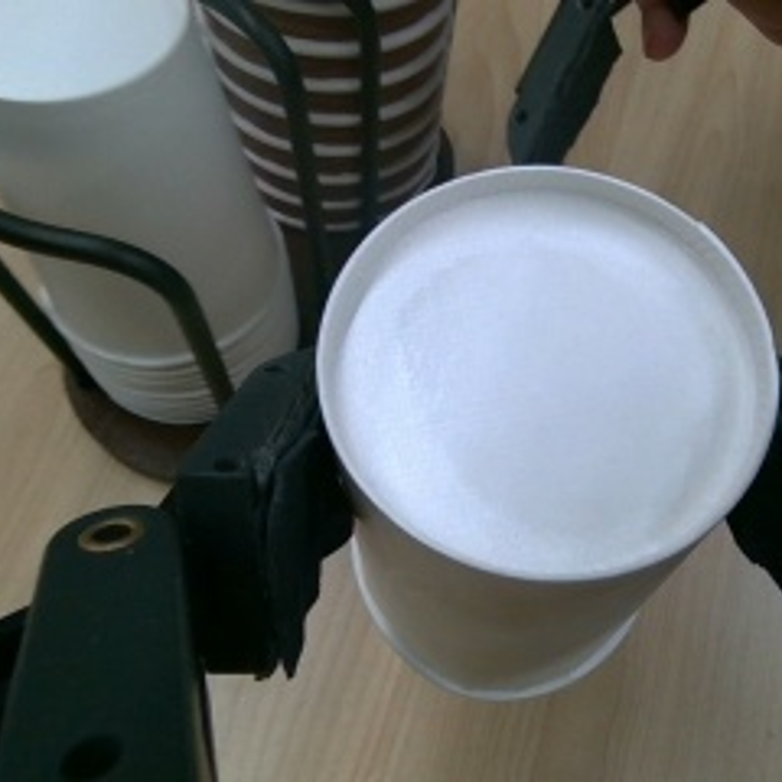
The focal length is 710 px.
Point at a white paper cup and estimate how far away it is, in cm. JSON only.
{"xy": [549, 353], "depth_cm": 8.7}
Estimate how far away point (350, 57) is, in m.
0.216
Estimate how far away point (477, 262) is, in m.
0.091
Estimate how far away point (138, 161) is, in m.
0.157
